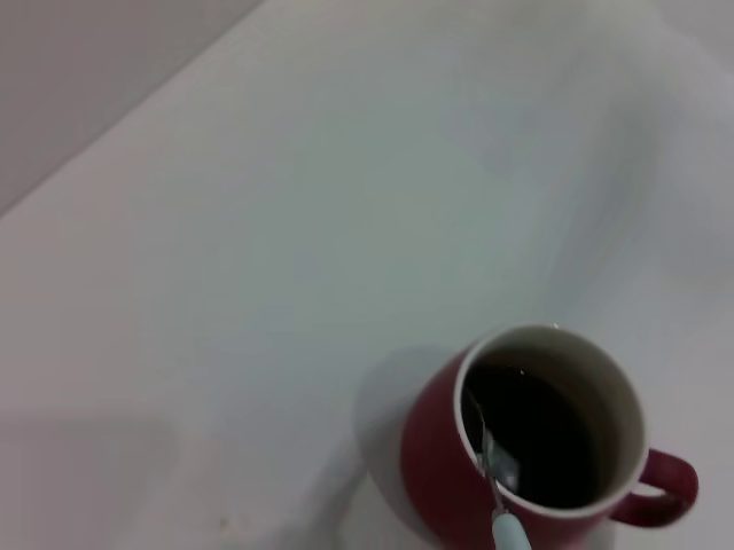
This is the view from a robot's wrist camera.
How far into the scene is the red cup at x=442, y=458, counting from the camera? Use a full sentence.
From the look of it, the red cup at x=442, y=458 is 277 mm from the camera.
Determine whether the blue spoon at x=496, y=487 or point x=629, y=93 is closer to the camera. Use a full sentence.
Of point x=629, y=93 and the blue spoon at x=496, y=487, the one nearer the lens is the blue spoon at x=496, y=487.
depth of point x=487, y=53
Use a full sentence.
The camera sees point x=487, y=53 at a depth of 496 mm.
How far do you reckon the red cup at x=442, y=458 is from the blue spoon at x=496, y=487? Use a full sentence.
The red cup at x=442, y=458 and the blue spoon at x=496, y=487 sit about 32 mm from each other.
What distance separates point x=677, y=180 from the camera? Use a full sentence.
The z-distance from the camera to point x=677, y=180 is 462 mm.
